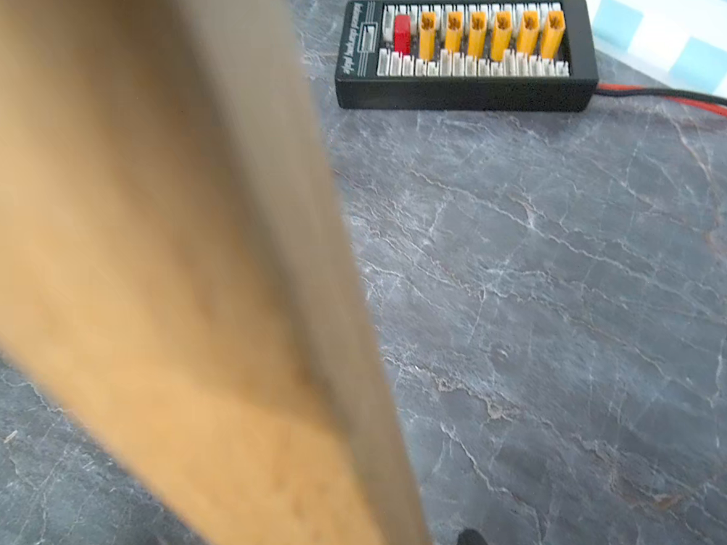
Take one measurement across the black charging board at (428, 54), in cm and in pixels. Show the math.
Real size ~ 15.3 cm
Edge pixels: (338, 54), (595, 54)
Size in the image = 595 - 338 = 257 px
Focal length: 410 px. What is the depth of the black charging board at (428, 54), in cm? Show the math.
Depth = focal length * real size / size in the image = 410 * 15.3 / 257 = 24.4 cm
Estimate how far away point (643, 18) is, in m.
0.262
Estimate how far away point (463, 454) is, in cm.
18.1
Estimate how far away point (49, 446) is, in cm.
19.3
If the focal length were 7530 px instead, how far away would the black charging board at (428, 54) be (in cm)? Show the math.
Depth = focal length * real size / size in the image = 7530 * 15.3 / 257 = 448.3 cm
